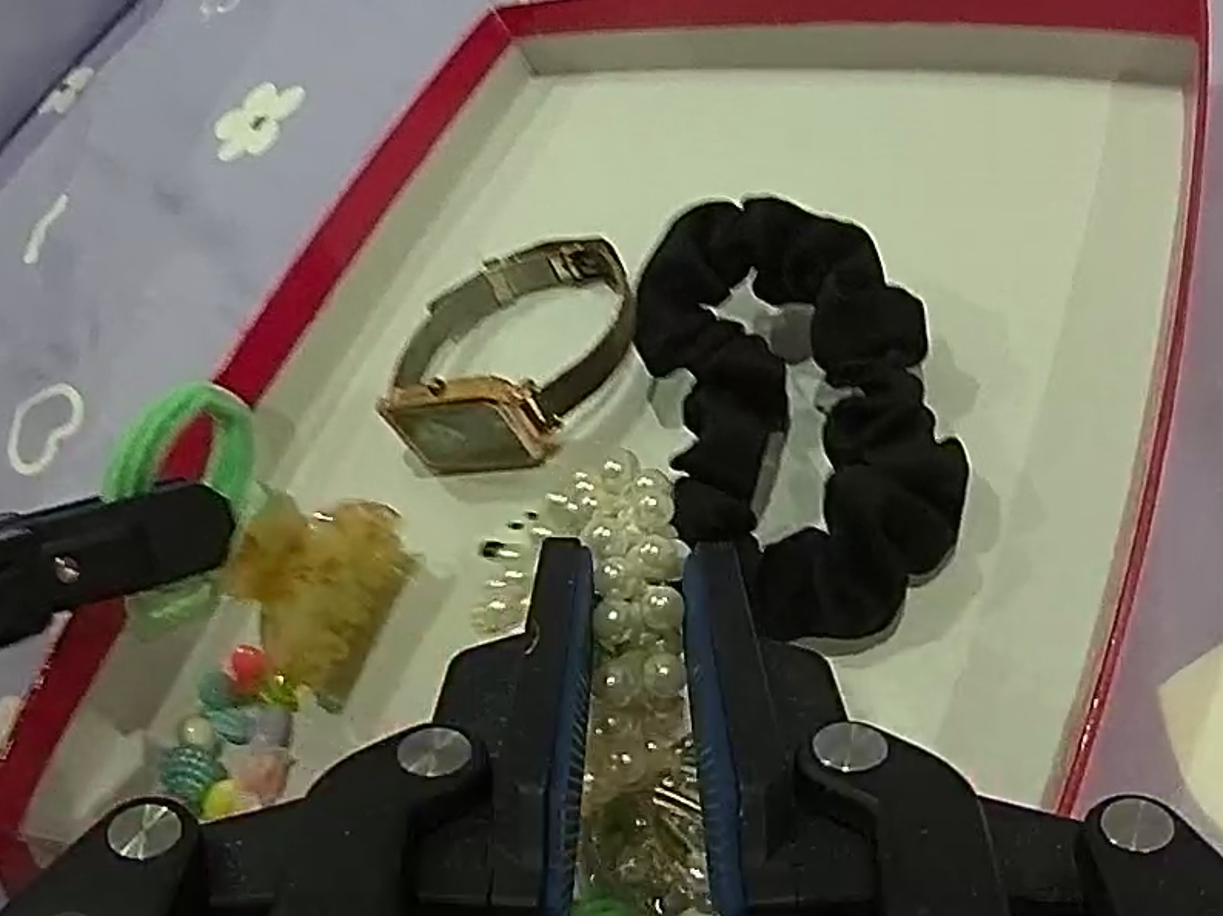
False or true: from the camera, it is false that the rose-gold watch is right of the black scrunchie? True.
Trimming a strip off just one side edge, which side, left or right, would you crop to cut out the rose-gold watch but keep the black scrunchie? Left.
